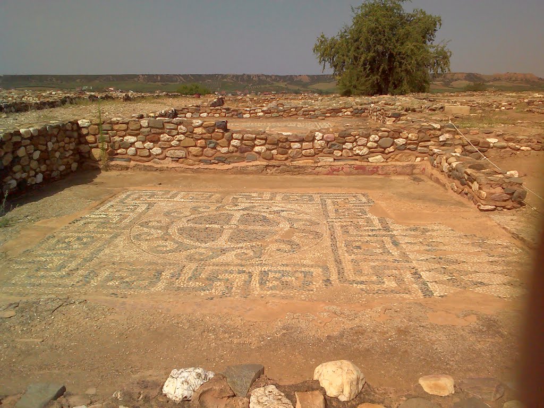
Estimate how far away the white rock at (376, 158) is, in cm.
734.8
